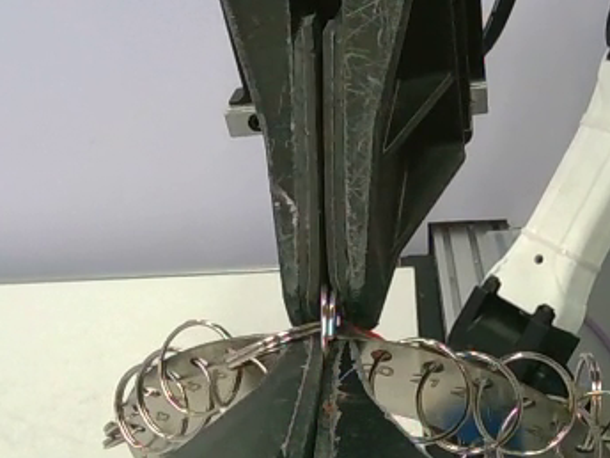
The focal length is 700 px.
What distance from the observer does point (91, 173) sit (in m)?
0.807

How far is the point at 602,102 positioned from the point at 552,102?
265mm

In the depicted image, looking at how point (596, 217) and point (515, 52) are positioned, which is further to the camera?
point (515, 52)

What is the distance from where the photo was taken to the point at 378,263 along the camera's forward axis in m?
0.152

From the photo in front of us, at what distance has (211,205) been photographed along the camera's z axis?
2.696ft

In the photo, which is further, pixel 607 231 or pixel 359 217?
pixel 607 231

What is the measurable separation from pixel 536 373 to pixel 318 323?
364 millimetres

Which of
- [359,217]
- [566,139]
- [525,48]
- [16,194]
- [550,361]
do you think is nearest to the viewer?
[359,217]

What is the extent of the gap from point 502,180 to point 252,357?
26.57 inches

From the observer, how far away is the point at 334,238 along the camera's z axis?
0.486ft

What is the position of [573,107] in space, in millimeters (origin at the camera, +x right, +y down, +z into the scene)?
(283, -127, 725)

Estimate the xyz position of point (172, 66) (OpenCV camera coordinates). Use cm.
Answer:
(-13.3, -16.4, 72.9)

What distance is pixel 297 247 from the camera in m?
0.151

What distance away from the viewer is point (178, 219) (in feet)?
2.743

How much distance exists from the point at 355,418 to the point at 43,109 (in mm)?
744

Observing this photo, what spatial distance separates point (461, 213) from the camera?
31.89 inches

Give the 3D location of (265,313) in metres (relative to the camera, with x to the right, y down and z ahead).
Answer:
(-0.041, 0.089, 0.737)

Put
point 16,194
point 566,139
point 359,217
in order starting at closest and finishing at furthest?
1. point 359,217
2. point 566,139
3. point 16,194

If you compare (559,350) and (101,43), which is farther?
(101,43)

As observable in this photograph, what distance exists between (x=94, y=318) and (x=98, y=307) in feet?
0.056

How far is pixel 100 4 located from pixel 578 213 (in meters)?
0.494

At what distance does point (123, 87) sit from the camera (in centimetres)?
74.7

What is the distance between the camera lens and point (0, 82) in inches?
29.62
